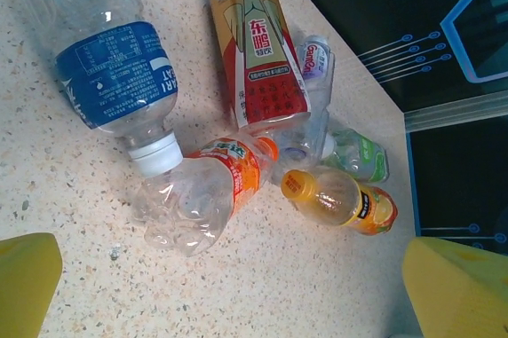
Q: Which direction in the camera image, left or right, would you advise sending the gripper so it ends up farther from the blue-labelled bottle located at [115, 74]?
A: right
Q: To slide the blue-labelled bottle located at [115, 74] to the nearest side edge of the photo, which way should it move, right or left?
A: left
